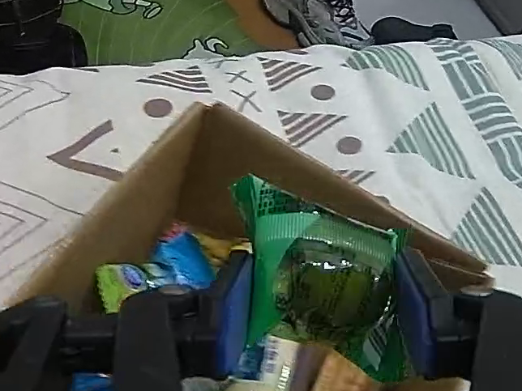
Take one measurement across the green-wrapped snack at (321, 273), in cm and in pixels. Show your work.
True size ≈ 3.3 cm
Edge pixels: (302, 341), (339, 215)
Apparent size = √((339 - 302)² + (341 - 215)²) = 131 px
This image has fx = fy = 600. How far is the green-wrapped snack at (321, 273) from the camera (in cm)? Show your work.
Depth = focal length · true size / apparent size = 600 · 3.3 / 131 = 15.1 cm
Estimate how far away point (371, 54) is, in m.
0.484
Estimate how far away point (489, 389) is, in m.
0.071
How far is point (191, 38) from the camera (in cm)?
108.9
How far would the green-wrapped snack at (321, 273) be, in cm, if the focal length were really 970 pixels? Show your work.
Depth = focal length · true size / apparent size = 970 · 3.3 / 131 = 24.4 cm
